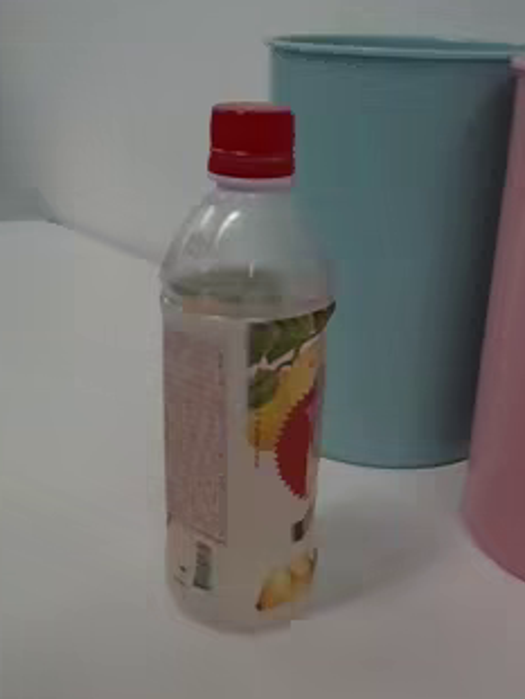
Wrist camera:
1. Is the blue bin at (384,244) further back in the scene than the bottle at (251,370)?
yes
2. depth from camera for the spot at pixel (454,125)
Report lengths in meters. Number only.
0.443
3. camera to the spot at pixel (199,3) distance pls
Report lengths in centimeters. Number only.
76.5
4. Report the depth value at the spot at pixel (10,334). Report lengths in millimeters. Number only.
703
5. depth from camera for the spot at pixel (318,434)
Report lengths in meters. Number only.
0.362
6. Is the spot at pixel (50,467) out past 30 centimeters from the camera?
yes
